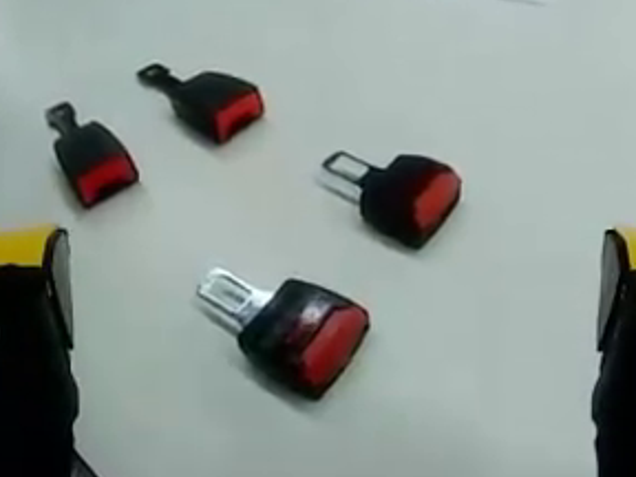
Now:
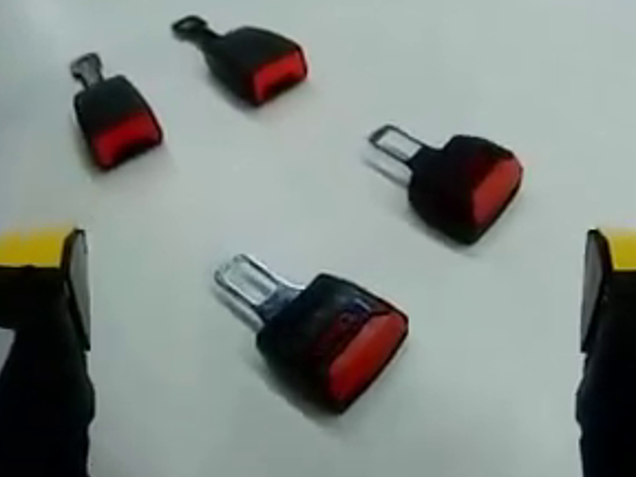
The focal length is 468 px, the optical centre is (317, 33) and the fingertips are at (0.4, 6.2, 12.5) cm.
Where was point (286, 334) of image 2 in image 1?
[262, 333]
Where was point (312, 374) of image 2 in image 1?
[286, 364]
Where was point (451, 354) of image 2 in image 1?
[411, 343]
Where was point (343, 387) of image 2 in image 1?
[316, 375]
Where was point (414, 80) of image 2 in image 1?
[361, 110]
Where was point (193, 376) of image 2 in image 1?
[182, 378]
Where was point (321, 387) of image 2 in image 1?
[295, 376]
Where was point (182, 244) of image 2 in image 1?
[163, 267]
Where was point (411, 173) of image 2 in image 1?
[361, 191]
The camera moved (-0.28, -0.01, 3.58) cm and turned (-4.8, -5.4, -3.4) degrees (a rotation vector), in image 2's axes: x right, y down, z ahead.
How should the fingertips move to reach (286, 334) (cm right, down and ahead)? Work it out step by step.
Same point in image 1: (262, 333)
Lens distortion: significant, but it mostly cancels in the depth
Without the rotation = (262, 333) rotated by (4.8, 5.4, 3.4) degrees = (292, 276)
Disparity in y = 276 - 334 = -58 px
Pixels from centre = 276 - 33 = 243 px
Depth = (focal length · move down - pixels from centre · move ahead) / disparity = (468 · (-0.01) - 243 · 3.58) / (-58) = (-4.68 - 869.94) / (-58) = -874.62 / (-58) = 15.1 cm
Right of the camera ≈ -1.2 cm
Down from the camera ≈ 11.5 cm
Offset = (right, down, depth) - fingertips = (-1.2, 11.5, 15.1) - (0.4, 6.2, 12.5) = (-1.6, 5.3, 2.6) cm
Between the fingers? no
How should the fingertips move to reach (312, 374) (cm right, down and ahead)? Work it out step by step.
Same point in image 1: (286, 364)
Lens distortion: significant, but it mostly cancels in the depth
Without the rotation = (286, 364) rotated by (4.8, 5.4, 3.4) degrees = (313, 306)
Disparity in y = 306 - 374 = -68 px
Pixels from centre = 306 - 33 = 273 px
Depth = (focal length · move down - pixels from centre · move ahead) / disparity = (468 · (-0.01) - 273 · 3.58) / (-68) = (-4.68 - 977.34) / (-68) = -982.02 / (-68) = 14.4 cm
Right of the camera ≈ -0.2 cm
Down from the camera ≈ 13.0 cm
Offset = (right, down, depth) - fingertips = (-0.2, 13.0, 14.4) - (0.4, 6.2, 12.5) = (-0.6, 6.8, 1.9) cm
Between the fingers? no
